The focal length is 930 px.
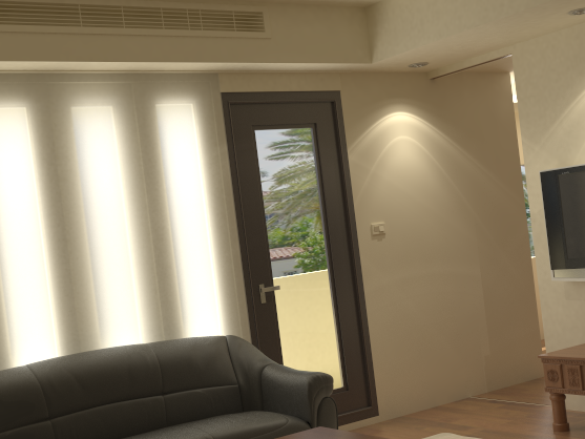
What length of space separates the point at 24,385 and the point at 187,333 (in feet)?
4.10

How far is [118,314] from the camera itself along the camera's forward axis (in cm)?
577

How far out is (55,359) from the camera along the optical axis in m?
5.29

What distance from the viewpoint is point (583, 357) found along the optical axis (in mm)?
5633

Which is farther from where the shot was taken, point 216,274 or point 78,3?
point 216,274

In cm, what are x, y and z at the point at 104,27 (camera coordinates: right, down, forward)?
(-111, -113, 557)

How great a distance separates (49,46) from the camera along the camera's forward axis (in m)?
5.39

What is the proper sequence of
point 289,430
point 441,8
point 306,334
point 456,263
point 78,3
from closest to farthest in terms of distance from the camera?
point 289,430
point 78,3
point 441,8
point 306,334
point 456,263

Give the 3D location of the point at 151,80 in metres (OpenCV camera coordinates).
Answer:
(-0.90, -0.89, 6.03)

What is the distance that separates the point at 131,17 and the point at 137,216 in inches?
49.1

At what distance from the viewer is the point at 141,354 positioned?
547cm

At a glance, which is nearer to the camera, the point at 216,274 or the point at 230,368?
the point at 230,368

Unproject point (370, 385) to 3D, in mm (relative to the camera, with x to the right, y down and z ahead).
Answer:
(573, 1227, 6808)

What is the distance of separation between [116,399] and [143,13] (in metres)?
2.38

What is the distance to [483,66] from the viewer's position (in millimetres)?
7405

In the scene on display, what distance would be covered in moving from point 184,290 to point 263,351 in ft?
2.44

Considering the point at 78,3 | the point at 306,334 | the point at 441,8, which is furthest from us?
the point at 306,334

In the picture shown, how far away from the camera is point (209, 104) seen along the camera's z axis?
20.5ft

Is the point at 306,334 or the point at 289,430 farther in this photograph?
the point at 306,334

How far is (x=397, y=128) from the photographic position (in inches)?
282

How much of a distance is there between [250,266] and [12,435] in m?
2.04

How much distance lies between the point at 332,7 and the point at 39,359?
3.07 meters

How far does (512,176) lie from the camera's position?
7799mm
